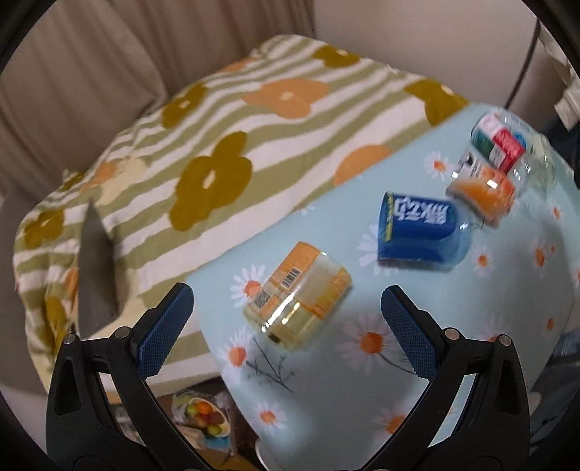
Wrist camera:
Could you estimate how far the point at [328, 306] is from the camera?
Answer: It's about 17 centimeters away.
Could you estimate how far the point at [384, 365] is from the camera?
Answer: It's about 16 centimeters away.
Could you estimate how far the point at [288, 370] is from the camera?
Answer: It's about 18 centimeters away.
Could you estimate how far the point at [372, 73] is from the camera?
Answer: It's about 66 centimeters away.
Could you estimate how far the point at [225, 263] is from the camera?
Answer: It's about 25 centimeters away.
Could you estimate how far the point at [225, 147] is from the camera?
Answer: It's about 59 centimeters away.
